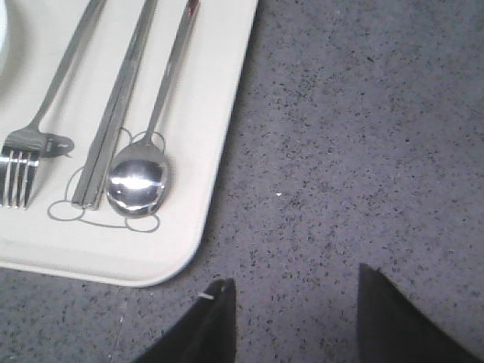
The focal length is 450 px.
Q: After turning the image 90 degrees clockwise, is the spoon at <139, 180> below or above the metal fork at <26, 140>?
A: below
Q: If a robot used the spoon at <139, 180>'s position as its estimate of where the metal fork at <26, 140> is, which way would that estimate be off in the image, left or right?
A: right
